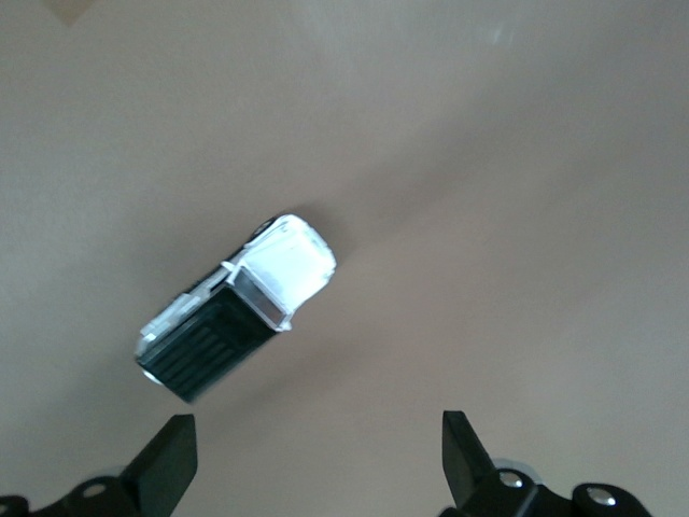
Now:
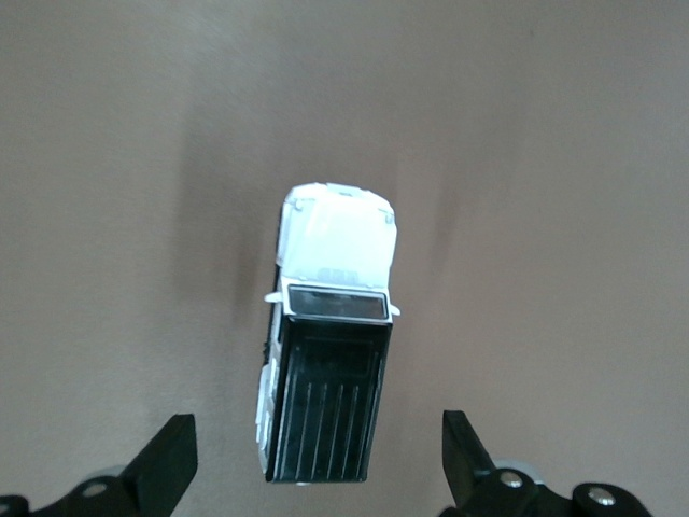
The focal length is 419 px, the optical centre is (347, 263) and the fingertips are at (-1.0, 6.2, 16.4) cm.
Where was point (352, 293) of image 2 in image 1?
[271, 298]
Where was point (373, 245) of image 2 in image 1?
[304, 282]
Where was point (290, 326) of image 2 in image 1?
[223, 289]
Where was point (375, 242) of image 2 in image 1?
[306, 281]
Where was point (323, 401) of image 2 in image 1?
[207, 342]
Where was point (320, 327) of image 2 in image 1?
[240, 303]
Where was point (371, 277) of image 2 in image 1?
[289, 298]
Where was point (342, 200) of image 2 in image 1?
[309, 246]
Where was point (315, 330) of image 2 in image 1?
[237, 302]
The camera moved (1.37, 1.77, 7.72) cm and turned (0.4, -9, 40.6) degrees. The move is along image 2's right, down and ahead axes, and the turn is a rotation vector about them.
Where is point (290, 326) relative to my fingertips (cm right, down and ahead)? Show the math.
Same point in image 1: (223, 289)
Lens distortion: small
Corrected for the turn = (223, 289) rotated by (-0.4, 9, -40.6) degrees = (333, 341)
Disparity in x = 333 - 290 = 43 px
Pixels from centre = 333 - 347 = -14 px
Depth = (focal length × move right - pixels from centre × move ahead) / disparity = (419 × 1.37 - (-14) × 7.72) / 43 = (574.03 - (-108.08)) / 43 = 682.11 / 43 = 15.9 cm
Right of the camera = (x - centre x) × depth / focal length = (290 - 347) × 15.9 / 419 = -2.2 cm
Down from the camera = (y - centre y) × depth / focal length = (326 - 263) × 15.9 / 419 = 2.4 cm
Offset = (right, down, depth) - fingertips = (-2.2, 2.4, 15.9) - (-1.0, 6.2, 16.4) = (-1.2, -3.8, -0.5) cm
Between the fingers? no
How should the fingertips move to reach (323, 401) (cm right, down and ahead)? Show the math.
Same point in image 1: (207, 342)
Lens distortion: small
Corrected for the turn = (207, 342) rotated by (-0.4, 9, -40.6) degrees = (354, 391)
Disparity in x = 354 - 323 = 31 px
Pixels from centre = 354 - 347 = 7 px
Depth = (focal length × move right - pixels from centre × move ahead) / disparity = (419 × 1.37 - 7 × 7.72) / 31 = (574.03 - 54.04) / 31 = 519.99 / 31 = 16.8 cm
Right of the camera = (x - centre x) × depth / focal length = (323 - 347) × 16.8 / 419 = -1.0 cm
Down from the camera = (y - centre y) × depth / focal length = (401 - 263) × 16.8 / 419 = 5.5 cm
Offset = (right, down, depth) - fingertips = (-1.0, 5.5, 16.8) - (-1.0, 6.2, 16.4) = (0.0, -0.7, 0.4) cm
Between the fingers? yes
